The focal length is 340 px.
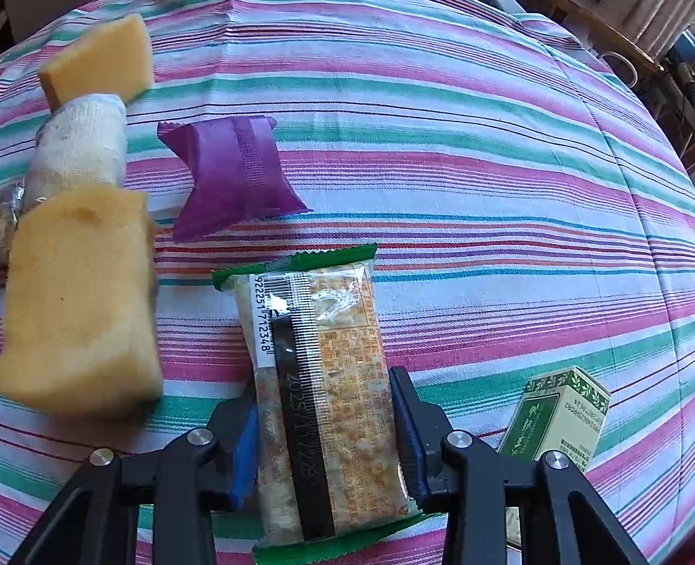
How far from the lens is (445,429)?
0.086 meters

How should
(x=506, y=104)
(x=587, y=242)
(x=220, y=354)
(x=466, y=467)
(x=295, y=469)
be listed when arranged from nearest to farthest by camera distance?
(x=466, y=467), (x=295, y=469), (x=220, y=354), (x=587, y=242), (x=506, y=104)

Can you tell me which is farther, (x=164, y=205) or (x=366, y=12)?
(x=366, y=12)

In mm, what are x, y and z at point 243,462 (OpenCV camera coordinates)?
(-27, 47, 76)

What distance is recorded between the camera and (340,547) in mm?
85

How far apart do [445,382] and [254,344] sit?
7.9cm

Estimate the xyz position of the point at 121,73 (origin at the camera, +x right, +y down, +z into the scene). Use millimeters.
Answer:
(-129, -123, 134)

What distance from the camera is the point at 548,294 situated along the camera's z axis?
155 mm

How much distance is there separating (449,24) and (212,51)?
0.713 feet

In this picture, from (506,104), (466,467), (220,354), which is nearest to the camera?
(466,467)

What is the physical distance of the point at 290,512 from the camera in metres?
0.086

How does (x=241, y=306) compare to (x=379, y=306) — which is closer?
(x=241, y=306)

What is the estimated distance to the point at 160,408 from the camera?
0.361 ft

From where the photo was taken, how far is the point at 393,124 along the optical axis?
0.178m

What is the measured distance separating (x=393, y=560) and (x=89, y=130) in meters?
0.223

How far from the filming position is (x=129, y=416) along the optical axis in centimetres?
10.6

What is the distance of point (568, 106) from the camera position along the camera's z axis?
9.03 inches

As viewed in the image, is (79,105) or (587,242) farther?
(587,242)

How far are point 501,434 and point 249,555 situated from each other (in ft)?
0.378

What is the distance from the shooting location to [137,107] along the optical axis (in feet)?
0.519

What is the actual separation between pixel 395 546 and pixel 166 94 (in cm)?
26.6

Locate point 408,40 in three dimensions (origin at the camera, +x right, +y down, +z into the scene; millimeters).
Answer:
(51, -190, 213)

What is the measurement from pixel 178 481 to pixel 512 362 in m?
0.139
